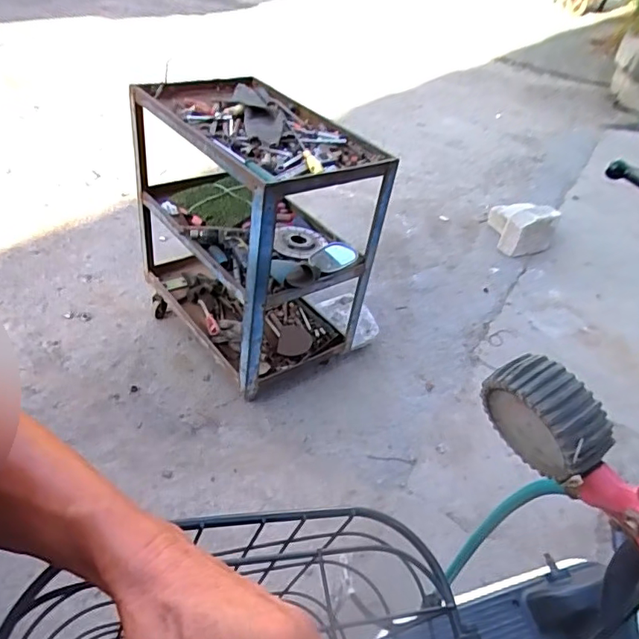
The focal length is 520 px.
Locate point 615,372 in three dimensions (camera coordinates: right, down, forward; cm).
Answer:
(103.9, 18.7, 180.8)

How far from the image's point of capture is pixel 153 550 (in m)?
0.28

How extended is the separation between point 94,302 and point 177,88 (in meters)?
0.85

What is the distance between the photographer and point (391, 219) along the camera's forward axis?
8.469 feet

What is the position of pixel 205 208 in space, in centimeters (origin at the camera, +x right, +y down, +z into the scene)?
(-34.9, -34.0, 158.4)

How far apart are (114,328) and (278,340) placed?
2.018 feet

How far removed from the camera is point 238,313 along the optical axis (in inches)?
67.80

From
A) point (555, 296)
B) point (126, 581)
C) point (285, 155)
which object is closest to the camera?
point (126, 581)

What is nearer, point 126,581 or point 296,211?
point 126,581

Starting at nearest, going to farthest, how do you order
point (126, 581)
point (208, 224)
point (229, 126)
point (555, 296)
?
point (126, 581), point (229, 126), point (208, 224), point (555, 296)

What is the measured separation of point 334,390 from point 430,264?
97.5 cm

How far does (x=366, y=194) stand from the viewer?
277.7cm

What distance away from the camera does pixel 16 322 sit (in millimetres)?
1794

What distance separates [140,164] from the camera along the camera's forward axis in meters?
1.60

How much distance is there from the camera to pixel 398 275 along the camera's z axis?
7.223ft

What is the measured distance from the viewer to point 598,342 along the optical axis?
6.104 ft

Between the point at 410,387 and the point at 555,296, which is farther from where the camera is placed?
the point at 555,296

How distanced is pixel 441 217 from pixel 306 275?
5.053 ft

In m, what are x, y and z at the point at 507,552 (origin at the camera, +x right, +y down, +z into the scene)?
(0.451, 0.560, 1.236)

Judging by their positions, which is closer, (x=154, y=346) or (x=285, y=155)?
(x=285, y=155)

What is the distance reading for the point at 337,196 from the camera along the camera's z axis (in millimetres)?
2658

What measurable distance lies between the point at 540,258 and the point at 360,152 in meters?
1.36

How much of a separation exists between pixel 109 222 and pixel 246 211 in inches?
43.13
